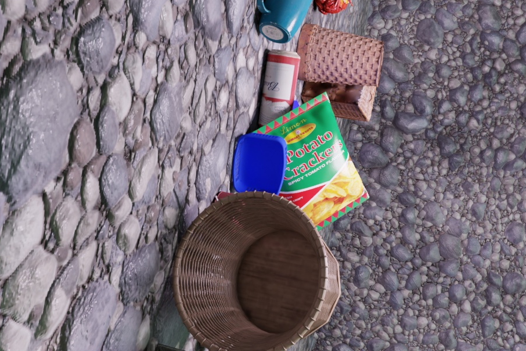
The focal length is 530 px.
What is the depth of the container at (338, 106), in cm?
152.1
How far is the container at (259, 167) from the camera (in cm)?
98.9
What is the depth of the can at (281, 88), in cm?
108.4
